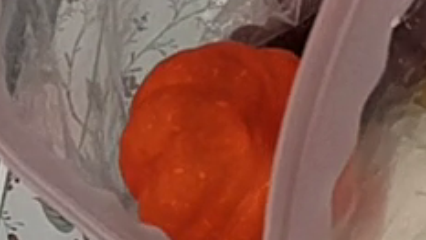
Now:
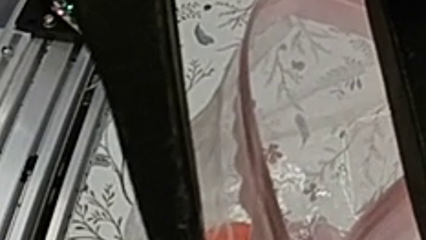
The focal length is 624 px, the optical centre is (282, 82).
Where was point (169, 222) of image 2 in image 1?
moved
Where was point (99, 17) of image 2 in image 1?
moved
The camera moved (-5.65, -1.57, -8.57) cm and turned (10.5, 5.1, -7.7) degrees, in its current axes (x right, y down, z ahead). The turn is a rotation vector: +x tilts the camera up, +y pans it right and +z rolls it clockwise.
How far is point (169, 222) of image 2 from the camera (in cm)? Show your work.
In image 1: it moved, so can't triangulate
Estimated depth ≈ 7.8 cm
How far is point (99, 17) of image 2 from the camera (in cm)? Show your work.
In image 1: it moved, so can't triangulate
Estimated depth ≈ 7.3 cm
